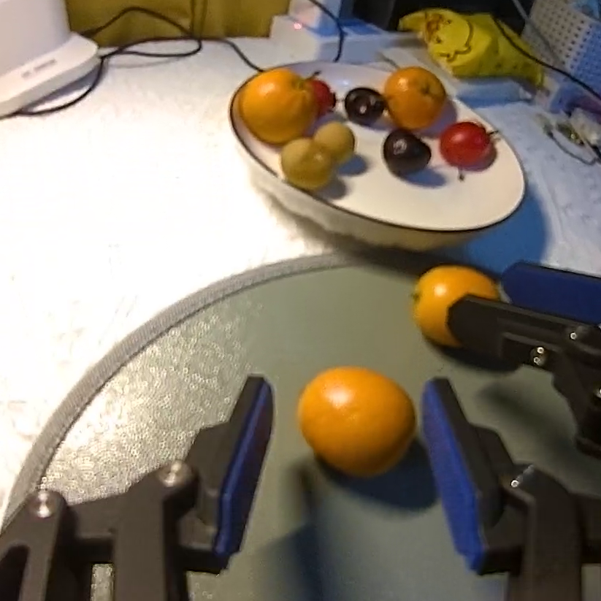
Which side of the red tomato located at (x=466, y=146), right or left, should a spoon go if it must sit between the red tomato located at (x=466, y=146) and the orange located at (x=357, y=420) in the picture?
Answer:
left
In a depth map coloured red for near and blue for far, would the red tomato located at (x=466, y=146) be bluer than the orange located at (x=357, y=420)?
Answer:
yes
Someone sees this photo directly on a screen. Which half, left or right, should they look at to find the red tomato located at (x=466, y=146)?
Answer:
right
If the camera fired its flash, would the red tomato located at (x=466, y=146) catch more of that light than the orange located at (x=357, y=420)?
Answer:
no
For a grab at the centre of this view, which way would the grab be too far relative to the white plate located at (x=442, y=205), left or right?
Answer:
left
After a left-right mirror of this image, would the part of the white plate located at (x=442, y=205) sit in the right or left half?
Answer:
left
